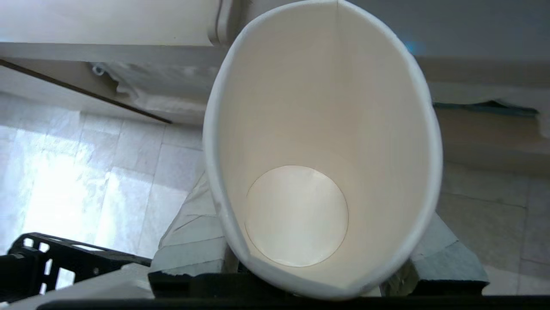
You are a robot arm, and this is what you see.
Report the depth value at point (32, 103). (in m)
Looks like 1.944 m.
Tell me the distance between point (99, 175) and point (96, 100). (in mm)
roughly 750 mm
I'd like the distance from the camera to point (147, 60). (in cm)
Estimated at 52.3 cm.
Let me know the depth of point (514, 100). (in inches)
Estimated at 23.6 in.
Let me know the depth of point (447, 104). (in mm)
It's about 726 mm away.
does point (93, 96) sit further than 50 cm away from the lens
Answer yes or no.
Yes.
